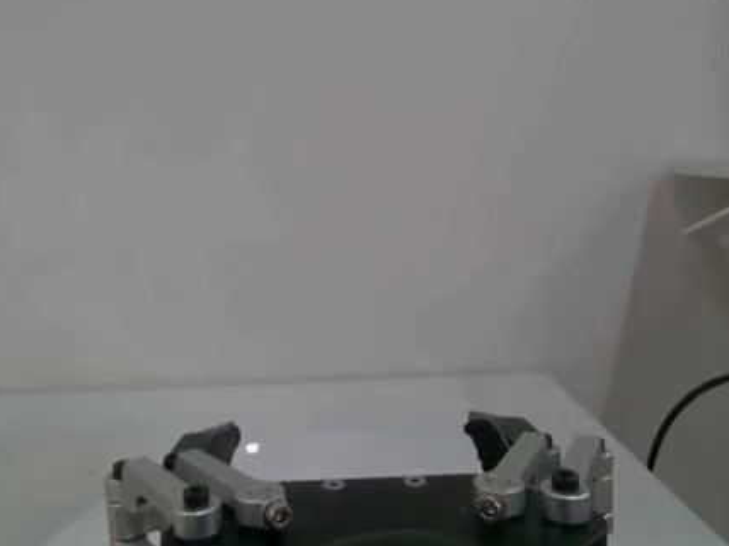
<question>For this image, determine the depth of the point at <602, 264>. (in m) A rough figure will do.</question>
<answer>0.58 metres</answer>
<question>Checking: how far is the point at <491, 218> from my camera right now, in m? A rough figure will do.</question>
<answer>0.56 metres</answer>
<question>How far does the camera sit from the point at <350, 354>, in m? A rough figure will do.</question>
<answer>0.58 metres</answer>
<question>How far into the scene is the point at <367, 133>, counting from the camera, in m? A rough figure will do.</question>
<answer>0.53 metres</answer>
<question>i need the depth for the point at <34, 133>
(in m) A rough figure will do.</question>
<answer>0.50 metres</answer>
